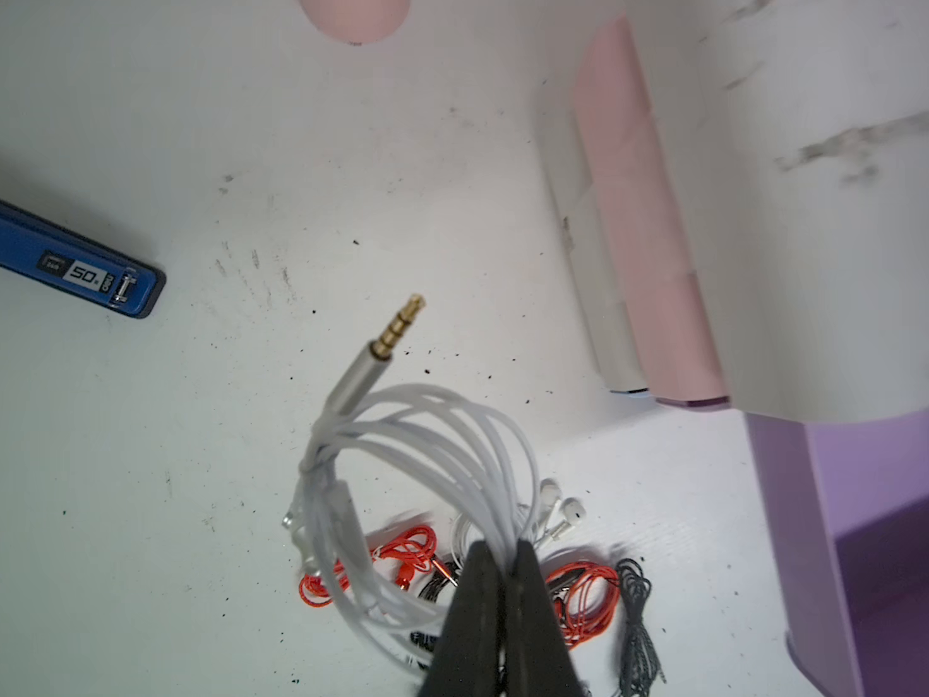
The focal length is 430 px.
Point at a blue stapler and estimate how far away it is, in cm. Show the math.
Position in the image: (52, 260)
Opposite edges: (20, 274), (42, 218)
Apparent size = √((42 - 20)² + (274 - 218)²) = 60 px
Actual size ≈ 3.9 cm
Distance = focal length × actual size / apparent size = 430 × 3.9 / 60 = 27.9 cm
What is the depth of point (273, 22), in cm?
35.2
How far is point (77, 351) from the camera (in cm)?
30.3
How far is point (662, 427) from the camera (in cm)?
35.5
